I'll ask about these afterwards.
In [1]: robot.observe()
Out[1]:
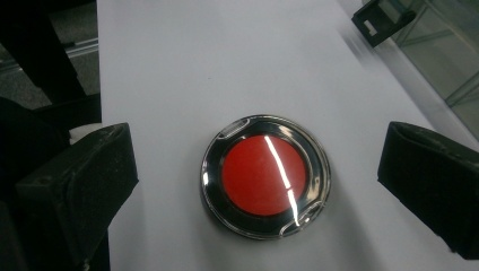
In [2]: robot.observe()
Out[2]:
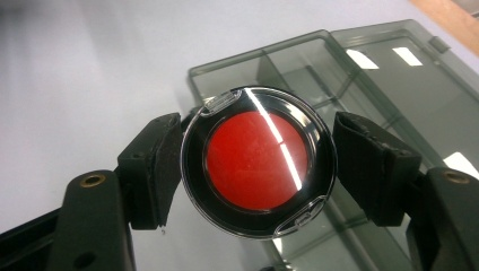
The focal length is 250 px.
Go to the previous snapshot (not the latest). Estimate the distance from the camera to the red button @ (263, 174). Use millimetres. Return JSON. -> {"answer_mm": 118}
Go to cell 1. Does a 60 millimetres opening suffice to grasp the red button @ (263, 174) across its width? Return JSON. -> {"answer": true}
